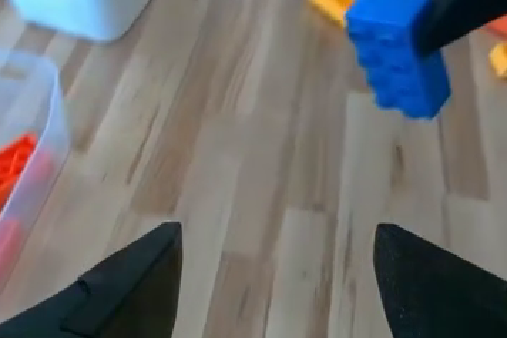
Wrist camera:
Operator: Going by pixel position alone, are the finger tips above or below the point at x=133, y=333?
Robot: above
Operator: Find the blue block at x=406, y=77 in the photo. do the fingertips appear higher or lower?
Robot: lower
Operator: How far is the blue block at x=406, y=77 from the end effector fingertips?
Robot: 0.153 metres
